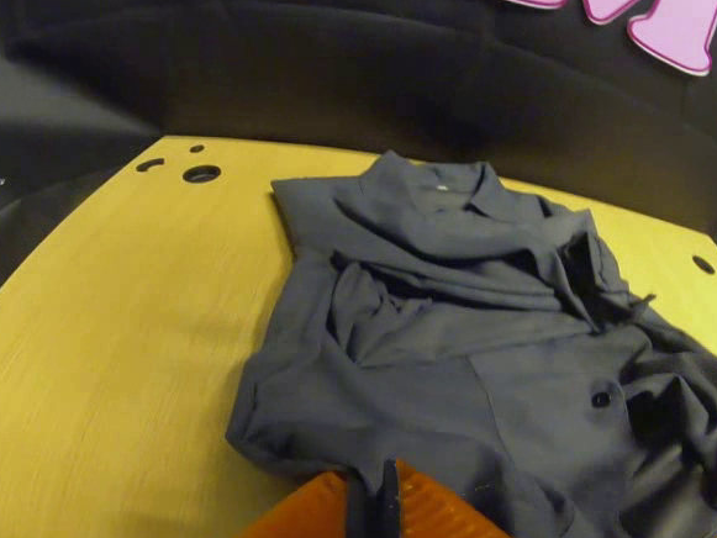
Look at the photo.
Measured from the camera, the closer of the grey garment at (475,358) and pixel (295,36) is the grey garment at (475,358).
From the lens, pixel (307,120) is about 0.523 m away.
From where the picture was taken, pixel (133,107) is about 0.500 m away.
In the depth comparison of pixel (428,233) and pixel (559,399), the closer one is pixel (559,399).
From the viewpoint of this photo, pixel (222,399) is 0.255 m away.
